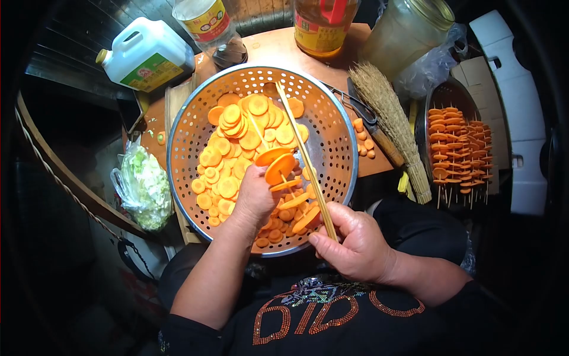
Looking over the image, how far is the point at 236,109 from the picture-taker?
1.080 feet

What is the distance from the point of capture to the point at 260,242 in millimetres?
330

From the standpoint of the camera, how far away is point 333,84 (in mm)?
364

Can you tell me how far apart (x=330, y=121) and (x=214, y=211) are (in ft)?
0.939

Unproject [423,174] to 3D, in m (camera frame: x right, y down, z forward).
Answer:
(0.315, 0.008, 0.334)

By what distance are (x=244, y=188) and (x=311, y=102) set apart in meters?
0.197

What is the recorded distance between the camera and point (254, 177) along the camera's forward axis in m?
0.250

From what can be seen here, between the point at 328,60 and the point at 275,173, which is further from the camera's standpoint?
the point at 328,60

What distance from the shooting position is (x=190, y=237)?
0.393 metres

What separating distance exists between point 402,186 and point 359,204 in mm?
244

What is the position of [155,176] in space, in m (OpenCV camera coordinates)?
(-0.305, 0.014, 0.344)

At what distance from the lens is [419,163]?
1.083 feet

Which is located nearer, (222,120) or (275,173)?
(275,173)

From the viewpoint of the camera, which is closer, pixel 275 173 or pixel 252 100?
pixel 275 173

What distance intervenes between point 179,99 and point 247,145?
22.0cm

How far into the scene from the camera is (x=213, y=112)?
335 millimetres

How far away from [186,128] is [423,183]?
0.527m

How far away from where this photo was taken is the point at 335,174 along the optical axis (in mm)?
331

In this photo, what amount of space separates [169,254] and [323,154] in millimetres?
533

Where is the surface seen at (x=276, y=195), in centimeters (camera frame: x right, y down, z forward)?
(-1.4, 3.5, 25.6)

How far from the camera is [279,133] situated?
1.179ft
